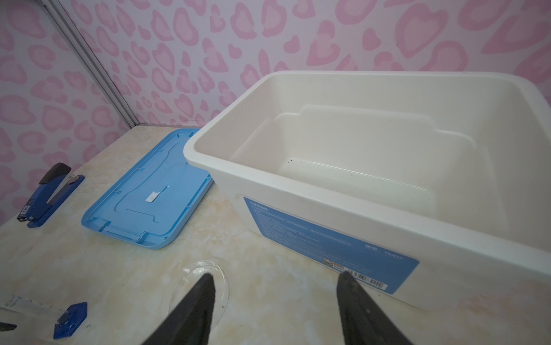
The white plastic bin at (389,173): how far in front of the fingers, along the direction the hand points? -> around 243 millimetres
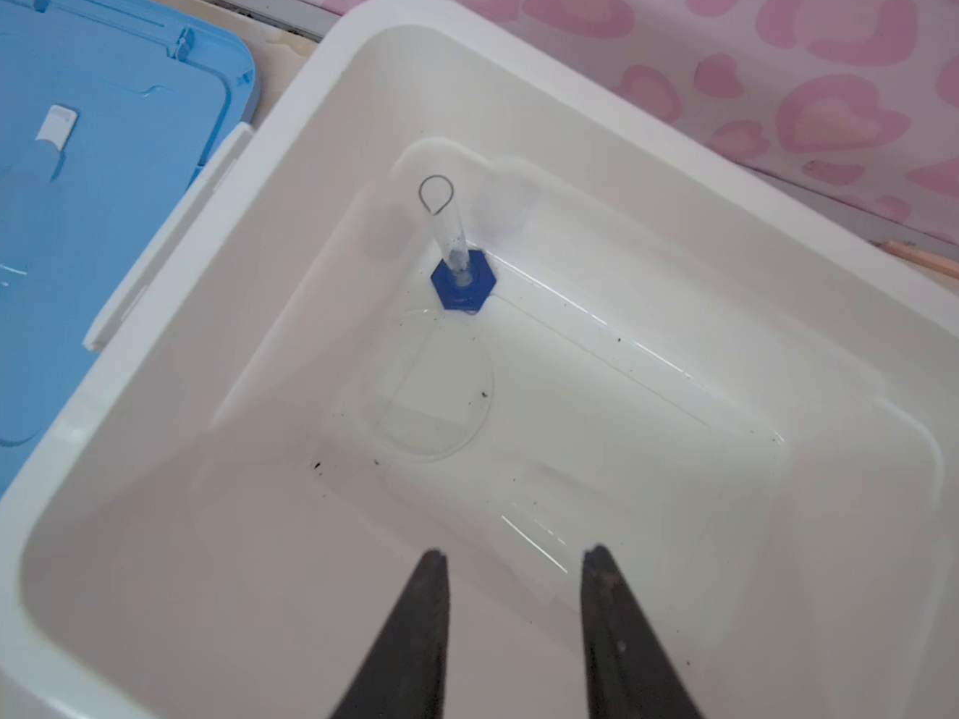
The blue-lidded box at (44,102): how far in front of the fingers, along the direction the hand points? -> around 301 millimetres
